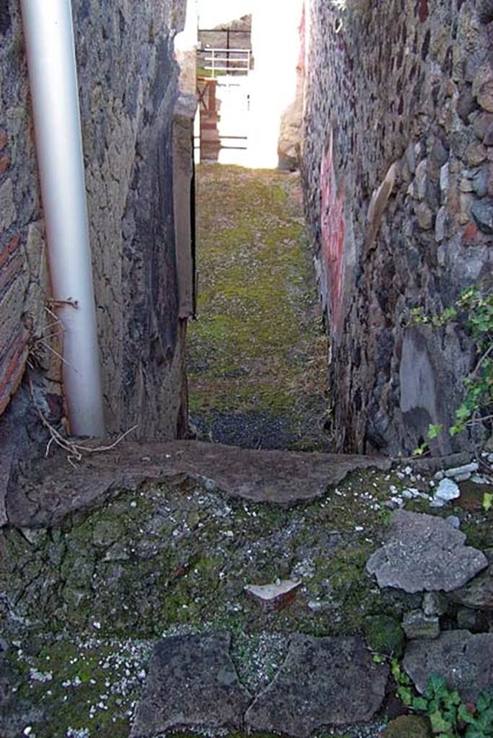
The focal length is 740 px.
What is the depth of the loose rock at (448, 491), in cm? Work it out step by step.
Edge pixels: (436, 486), (460, 495)
Real span: about 6.5 cm
Span in the image = sqrt((460 - 436)^2 + (495 - 486)^2) = 26 px
Depth = focal length * real span / span in the image = 740 * 6.5 / 26 = 185.0 cm
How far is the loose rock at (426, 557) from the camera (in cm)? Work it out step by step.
Edge pixels: (366, 563), (487, 563)
Real span: about 28.3 cm
Span in the image = 487 - 366 = 121 px
Depth = focal length * real span / span in the image = 740 * 28.3 / 121 = 173.1 cm
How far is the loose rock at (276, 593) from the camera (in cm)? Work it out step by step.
Edge pixels: (245, 592), (302, 585)
Real span: about 13.1 cm
Span in the image = sqrt((302 - 245)^2 + (592 - 585)^2) = 57 px
Depth = focal length * real span / span in the image = 740 * 13.1 / 57 = 170.1 cm
